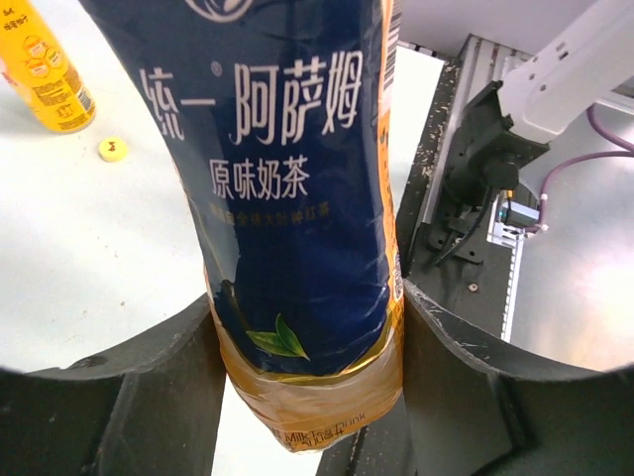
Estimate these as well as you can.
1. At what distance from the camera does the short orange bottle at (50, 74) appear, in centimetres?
41.8
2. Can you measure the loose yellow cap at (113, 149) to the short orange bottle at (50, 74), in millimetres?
97
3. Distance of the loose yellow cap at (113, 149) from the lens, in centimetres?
47.6
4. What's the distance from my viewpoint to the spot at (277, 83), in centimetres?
6.4
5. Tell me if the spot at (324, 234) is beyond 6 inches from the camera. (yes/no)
No.
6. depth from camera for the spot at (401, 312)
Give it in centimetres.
11.4
